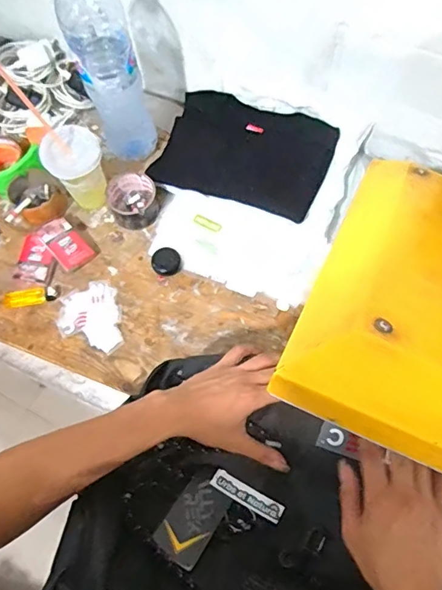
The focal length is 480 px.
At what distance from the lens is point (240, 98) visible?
33.78 inches

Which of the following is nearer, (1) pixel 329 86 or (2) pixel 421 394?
(2) pixel 421 394

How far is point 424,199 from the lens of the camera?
0.463 m

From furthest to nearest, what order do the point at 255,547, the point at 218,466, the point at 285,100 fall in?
the point at 285,100 > the point at 218,466 > the point at 255,547

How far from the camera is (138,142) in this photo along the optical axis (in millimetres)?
882

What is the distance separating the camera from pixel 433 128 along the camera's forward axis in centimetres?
74.0

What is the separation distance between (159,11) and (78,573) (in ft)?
2.611

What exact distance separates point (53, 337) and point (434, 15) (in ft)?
2.224

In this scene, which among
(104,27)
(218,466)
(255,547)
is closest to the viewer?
(255,547)

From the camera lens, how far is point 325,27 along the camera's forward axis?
27.82 inches

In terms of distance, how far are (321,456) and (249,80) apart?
2.061 ft

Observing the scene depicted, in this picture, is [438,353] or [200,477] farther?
[200,477]

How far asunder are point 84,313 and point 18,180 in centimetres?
25.5

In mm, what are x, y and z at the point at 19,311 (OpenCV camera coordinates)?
(-314, 29, 768)

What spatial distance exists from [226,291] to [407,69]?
402mm

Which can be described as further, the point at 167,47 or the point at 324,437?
the point at 167,47

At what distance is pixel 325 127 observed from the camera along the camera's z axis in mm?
817

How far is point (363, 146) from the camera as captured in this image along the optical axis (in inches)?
31.03

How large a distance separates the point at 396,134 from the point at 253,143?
24.2 centimetres

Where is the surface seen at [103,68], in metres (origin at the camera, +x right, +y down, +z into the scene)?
(-0.163, -0.315, 0.725)

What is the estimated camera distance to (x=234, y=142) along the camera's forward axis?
0.880 meters

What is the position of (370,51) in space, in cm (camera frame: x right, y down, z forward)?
(20.8, -33.2, 68.7)

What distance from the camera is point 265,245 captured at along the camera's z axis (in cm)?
77.2
